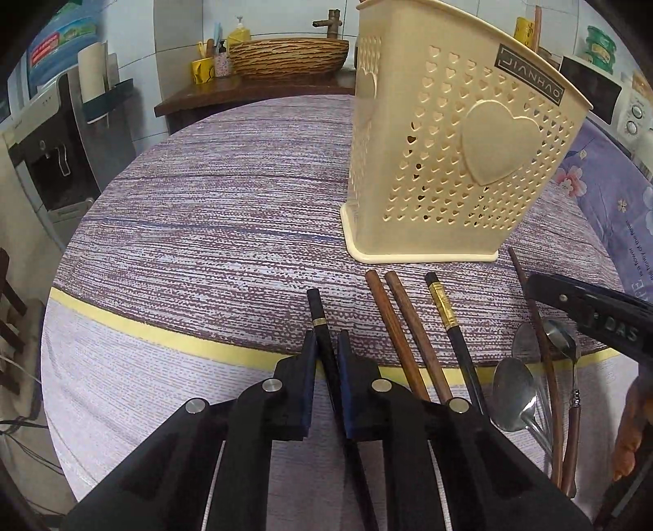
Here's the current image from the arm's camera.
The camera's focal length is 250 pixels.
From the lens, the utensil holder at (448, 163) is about ten centimetres away.
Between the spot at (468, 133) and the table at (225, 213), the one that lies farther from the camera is the table at (225, 213).
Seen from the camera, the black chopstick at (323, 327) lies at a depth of thirteen centimetres.
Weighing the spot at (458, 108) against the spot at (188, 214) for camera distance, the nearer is the spot at (458, 108).
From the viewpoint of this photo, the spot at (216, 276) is fifteen centimetres away.
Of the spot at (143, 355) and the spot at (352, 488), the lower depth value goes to the spot at (352, 488).
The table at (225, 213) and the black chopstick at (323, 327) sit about twelve centimetres from each other.
